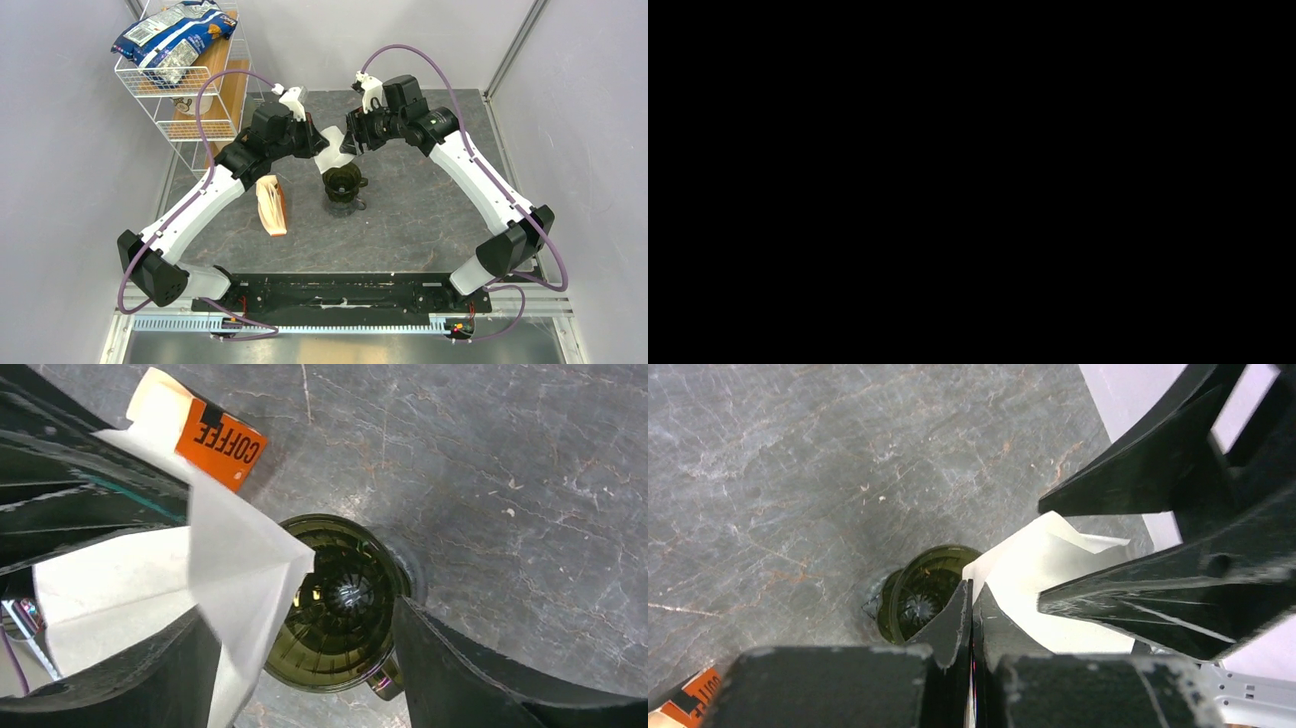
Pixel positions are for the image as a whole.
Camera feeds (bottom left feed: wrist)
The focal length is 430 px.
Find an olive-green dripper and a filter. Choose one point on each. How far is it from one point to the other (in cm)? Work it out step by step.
Olive-green dripper: at (345, 615), depth ≈ 32.4 cm
Filter: at (225, 566), depth ≈ 13.8 cm
Difference in the image plane ≈ 6.7 cm
Depth difference = 32.4 − 13.8 = 18.6 cm
Total distance = √(difference in the image plane² + depth difference²) = √(6.7² + 18.6²) = 19.8 cm
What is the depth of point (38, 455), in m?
0.117
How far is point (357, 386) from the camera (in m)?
0.425
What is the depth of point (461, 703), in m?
0.084
